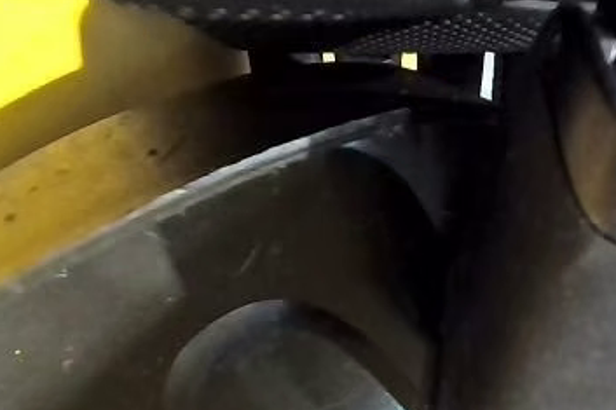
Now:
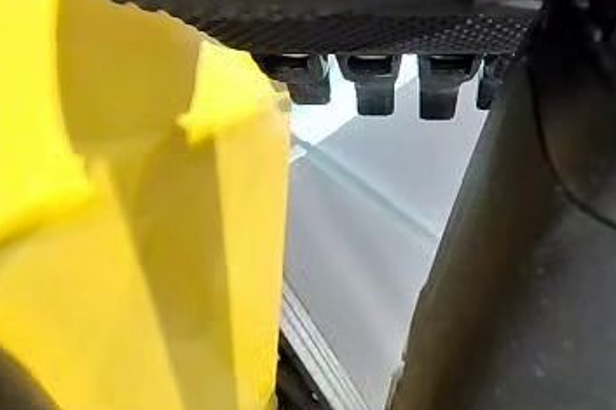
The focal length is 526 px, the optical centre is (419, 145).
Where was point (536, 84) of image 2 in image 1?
on the gripper
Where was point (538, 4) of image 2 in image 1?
on the gripper
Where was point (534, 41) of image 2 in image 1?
on the gripper
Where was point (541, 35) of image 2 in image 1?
on the gripper
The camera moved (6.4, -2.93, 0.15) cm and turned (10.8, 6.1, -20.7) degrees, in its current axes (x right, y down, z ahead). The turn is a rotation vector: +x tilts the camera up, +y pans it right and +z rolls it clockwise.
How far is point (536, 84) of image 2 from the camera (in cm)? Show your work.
Same point in image 1: it moves with the camera, so can't triangulate
Estimated depth ≈ 6.7 cm
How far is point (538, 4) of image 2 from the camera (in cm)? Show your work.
Same point in image 1: it moves with the camera, so can't triangulate
Estimated depth ≈ 7.0 cm
